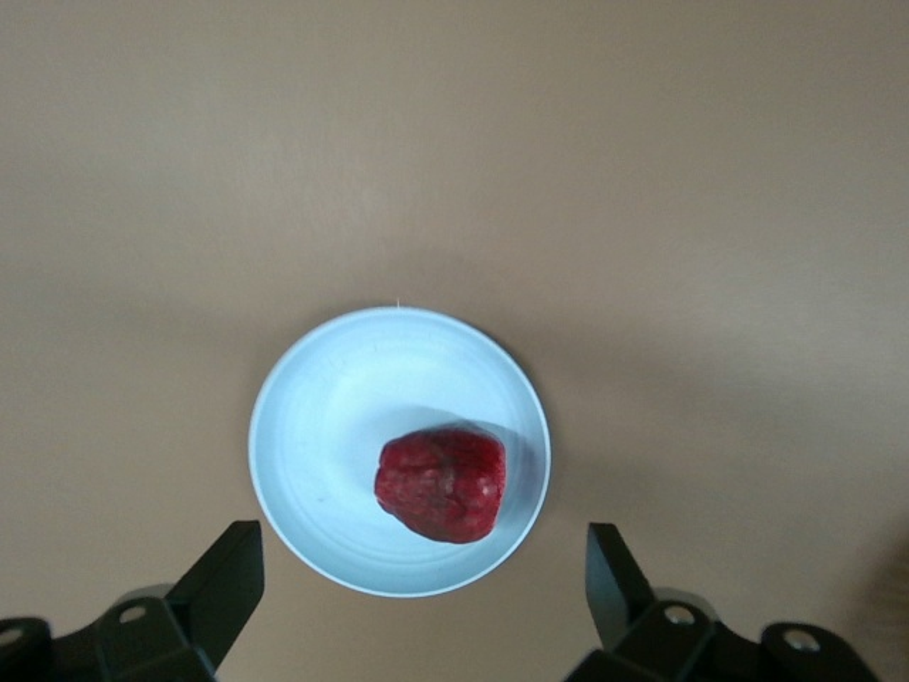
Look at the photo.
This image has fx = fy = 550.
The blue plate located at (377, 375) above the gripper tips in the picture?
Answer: Yes.
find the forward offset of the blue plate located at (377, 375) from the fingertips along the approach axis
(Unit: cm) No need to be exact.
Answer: The blue plate: 21 cm.
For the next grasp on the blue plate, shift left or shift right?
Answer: The answer is left.
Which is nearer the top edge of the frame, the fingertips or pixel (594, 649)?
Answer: The fingertips are nearer the top of the frame than pixel (594, 649).
